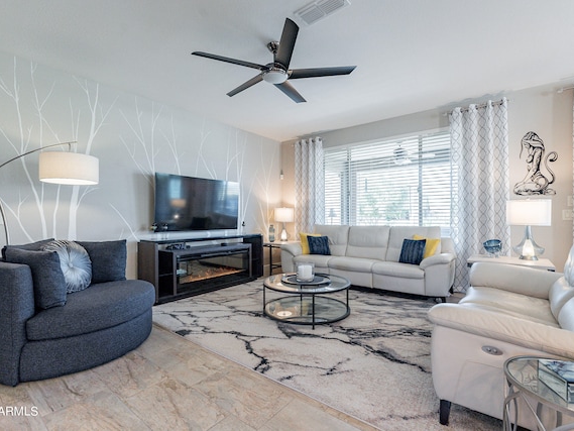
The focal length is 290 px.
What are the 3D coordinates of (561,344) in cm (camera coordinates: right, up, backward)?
(106, -50, -113)

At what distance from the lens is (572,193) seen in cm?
335

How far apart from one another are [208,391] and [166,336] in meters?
0.96

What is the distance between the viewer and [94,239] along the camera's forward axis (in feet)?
11.0

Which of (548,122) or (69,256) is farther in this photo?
(548,122)

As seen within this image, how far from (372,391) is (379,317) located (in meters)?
1.33

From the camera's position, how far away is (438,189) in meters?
4.29

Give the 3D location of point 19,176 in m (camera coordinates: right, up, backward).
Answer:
(-2.60, 0.38, -2.86)

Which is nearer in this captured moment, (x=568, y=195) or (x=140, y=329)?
(x=140, y=329)

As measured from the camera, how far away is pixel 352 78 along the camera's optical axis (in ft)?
10.7

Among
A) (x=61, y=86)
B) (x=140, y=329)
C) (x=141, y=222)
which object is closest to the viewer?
(x=140, y=329)

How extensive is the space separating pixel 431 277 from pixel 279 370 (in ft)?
7.84

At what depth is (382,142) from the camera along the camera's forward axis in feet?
15.7

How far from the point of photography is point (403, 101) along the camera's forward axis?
3.95m

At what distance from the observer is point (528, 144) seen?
3.61m

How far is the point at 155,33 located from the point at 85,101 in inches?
57.0

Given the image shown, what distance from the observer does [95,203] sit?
3.35 meters

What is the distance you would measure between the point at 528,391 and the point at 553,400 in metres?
0.06

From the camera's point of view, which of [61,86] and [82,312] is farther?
[61,86]

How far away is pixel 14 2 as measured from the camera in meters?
2.10

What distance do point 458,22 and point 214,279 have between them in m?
3.95

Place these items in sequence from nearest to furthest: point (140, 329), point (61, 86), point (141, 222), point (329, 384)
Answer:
1. point (329, 384)
2. point (140, 329)
3. point (61, 86)
4. point (141, 222)

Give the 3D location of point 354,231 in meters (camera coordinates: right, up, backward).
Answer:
(1.10, -0.26, -4.74)
